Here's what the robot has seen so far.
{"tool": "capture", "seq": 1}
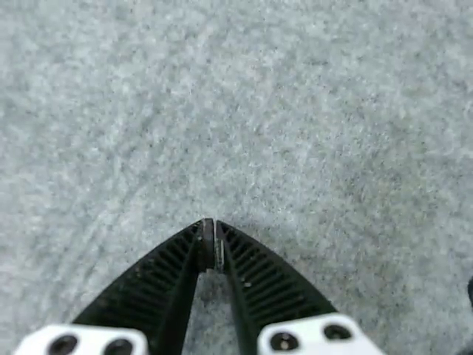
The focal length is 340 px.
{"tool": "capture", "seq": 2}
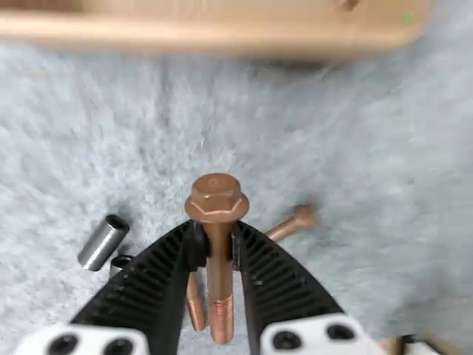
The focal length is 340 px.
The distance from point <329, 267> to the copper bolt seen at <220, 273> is 13.6 centimeters.
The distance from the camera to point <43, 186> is 21.6 centimeters.
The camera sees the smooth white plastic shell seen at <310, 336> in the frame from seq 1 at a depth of 7.1 centimeters.
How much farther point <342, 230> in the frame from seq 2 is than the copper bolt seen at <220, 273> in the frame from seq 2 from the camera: 10.4 centimeters.
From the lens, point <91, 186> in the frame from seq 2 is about 21.7 centimeters away.
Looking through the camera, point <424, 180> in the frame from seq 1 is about 14.5 centimeters away.
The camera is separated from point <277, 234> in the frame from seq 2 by 22.2 centimeters.
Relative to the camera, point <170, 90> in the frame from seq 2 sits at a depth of 20.0 centimeters.
